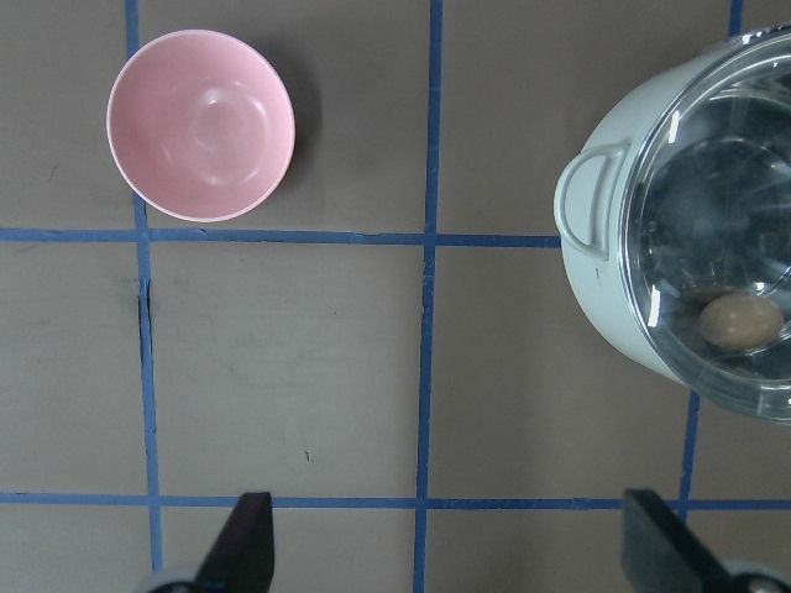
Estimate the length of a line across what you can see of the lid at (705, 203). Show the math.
Physical span ≈ 19.9 cm
Edges: (705, 73), (705, 394)
Span in pixels = 394 − 73 = 321 px
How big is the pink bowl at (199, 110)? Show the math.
Physical span ≈ 13.3 cm
Edges: (132, 57), (268, 194)
Span in pixels = √((268 − 132)² + (194 − 57)²) = 193 px
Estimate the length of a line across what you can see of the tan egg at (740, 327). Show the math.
Physical span ≈ 4.4 cm
Edges: (740, 293), (740, 350)
Span in pixels = 350 − 293 = 57 px
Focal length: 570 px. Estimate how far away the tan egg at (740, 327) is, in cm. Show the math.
Distance = focal length × physical span ÷ span in pixels = 570 × 4.4 ÷ 57 = 44.0 cm
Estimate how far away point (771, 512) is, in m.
0.53
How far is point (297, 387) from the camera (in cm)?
50.0
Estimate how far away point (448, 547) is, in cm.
52.5
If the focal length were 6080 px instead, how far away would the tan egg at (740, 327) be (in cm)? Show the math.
Distance = focal length × physical span ÷ span in pixels = 6080 × 4.4 ÷ 57 = 469.3 cm
